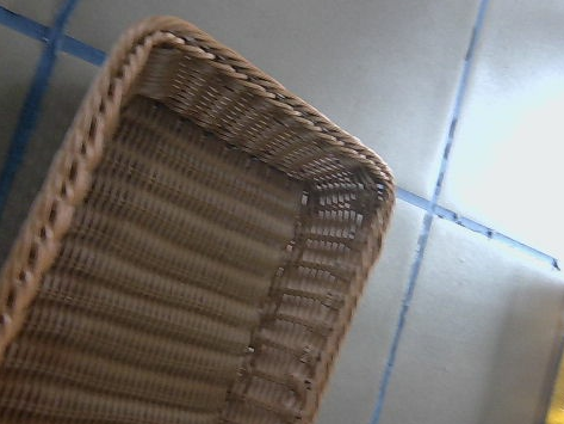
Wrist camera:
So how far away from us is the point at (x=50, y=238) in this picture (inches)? 10.5
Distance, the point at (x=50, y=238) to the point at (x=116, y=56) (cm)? 9.8
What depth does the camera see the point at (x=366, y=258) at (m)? 0.423
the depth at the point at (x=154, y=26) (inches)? 11.5
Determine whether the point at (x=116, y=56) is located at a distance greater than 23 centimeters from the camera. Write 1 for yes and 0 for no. 1
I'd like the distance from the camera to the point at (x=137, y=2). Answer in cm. 35.4
